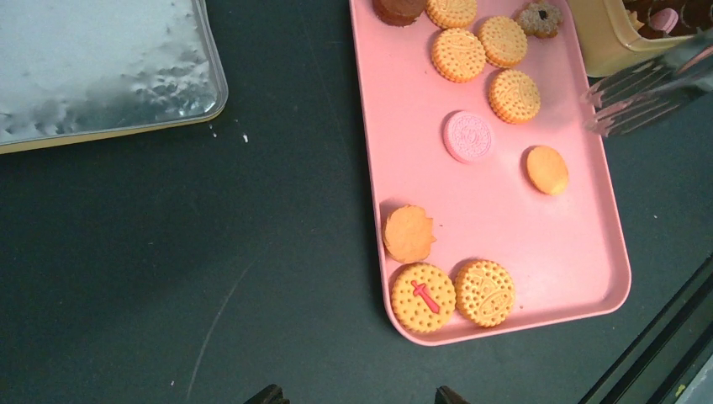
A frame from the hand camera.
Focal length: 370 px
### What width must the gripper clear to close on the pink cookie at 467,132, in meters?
~0.041 m

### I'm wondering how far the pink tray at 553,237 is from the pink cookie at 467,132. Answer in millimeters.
~115 mm

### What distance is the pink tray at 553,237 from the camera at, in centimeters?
~30.5 cm

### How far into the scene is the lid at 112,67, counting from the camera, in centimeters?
~23.8 cm

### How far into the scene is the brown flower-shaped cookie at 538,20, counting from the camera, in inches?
~13.1 in

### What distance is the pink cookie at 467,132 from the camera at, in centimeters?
~29.7 cm

